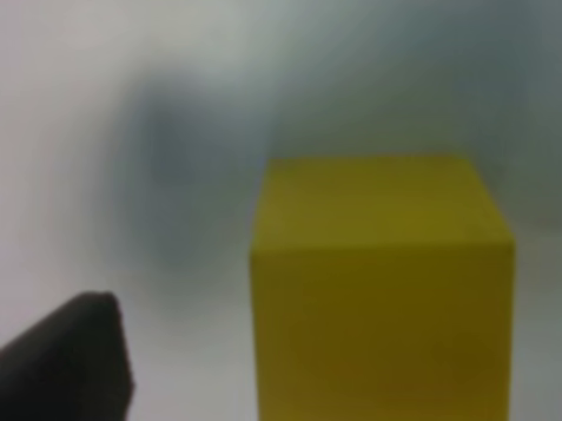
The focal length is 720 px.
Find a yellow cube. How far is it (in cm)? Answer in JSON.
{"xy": [384, 285], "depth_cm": 10.8}
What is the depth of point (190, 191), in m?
0.15
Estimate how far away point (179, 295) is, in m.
0.15
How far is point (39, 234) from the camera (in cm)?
14.6
